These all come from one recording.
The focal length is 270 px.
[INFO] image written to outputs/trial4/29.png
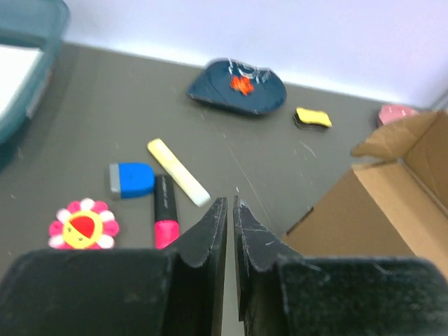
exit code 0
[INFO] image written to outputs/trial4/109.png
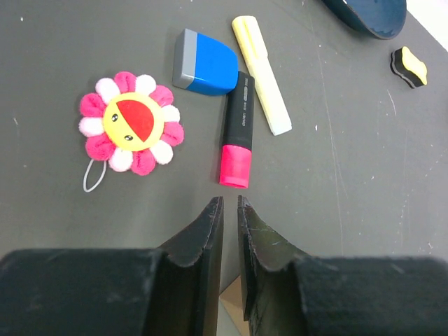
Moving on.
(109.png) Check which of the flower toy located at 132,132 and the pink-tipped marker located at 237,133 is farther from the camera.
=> the pink-tipped marker
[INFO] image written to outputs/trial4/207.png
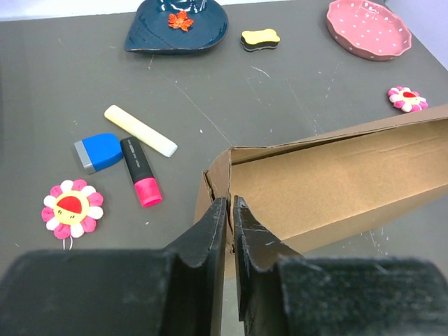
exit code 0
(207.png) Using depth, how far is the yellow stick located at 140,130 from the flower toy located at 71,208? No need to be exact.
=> around 137 mm
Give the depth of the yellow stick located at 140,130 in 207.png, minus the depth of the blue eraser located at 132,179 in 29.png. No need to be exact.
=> 51 mm
